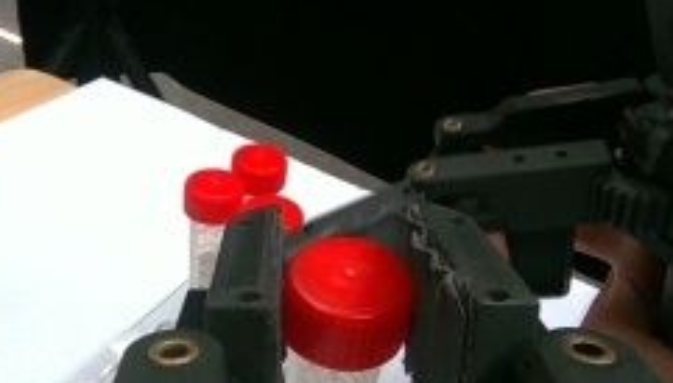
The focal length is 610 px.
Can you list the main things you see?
Red-capped tubes, black gripper parts, a white surface, a hand
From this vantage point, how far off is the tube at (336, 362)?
approximately 3.6 inches
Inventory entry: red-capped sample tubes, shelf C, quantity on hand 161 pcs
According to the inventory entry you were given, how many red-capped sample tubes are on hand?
161 pcs
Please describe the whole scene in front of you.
A small clear container with a red cap sits between the dark jaws of my gripper. Behind it, three more red caps are grouped together over a white surface. The background is mostly black, and part of a hand or arm shows at the right behind another dark mechanism.
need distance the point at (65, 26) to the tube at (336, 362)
approximately 58.1 inches
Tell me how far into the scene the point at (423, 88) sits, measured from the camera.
approximately 43.6 inches
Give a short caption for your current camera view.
Gripper jaws around a red-capped tube
